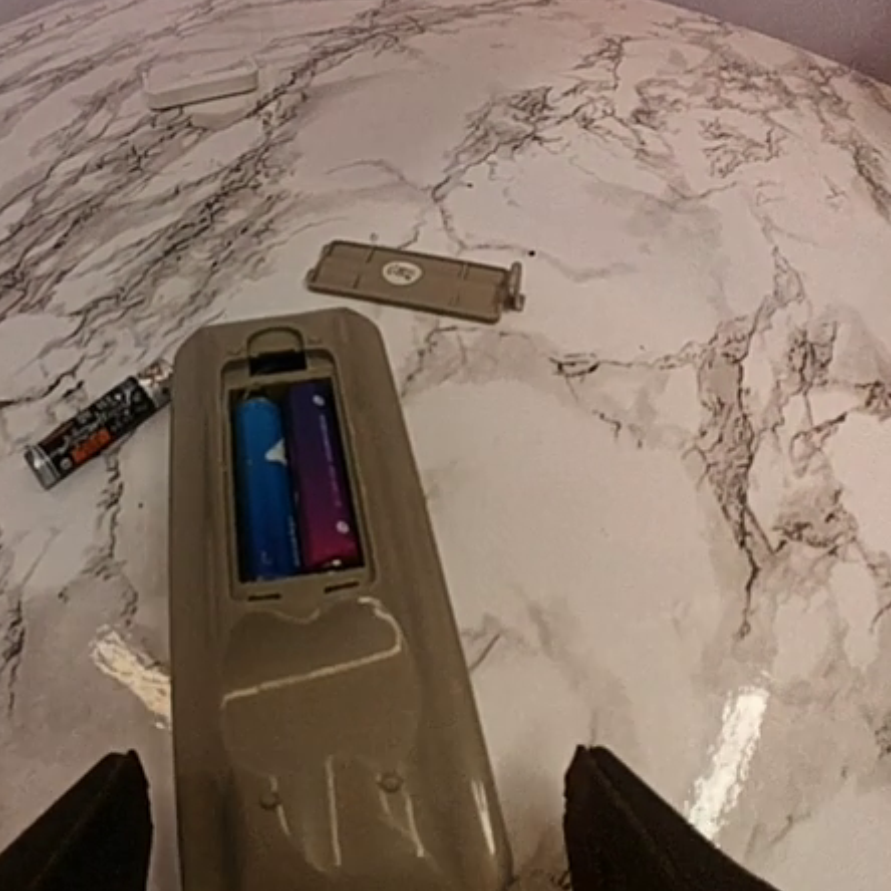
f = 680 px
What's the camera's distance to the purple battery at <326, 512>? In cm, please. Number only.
12
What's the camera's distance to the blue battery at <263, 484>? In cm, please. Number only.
12
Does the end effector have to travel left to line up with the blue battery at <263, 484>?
yes
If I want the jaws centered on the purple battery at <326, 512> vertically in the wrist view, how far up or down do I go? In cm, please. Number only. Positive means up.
+3
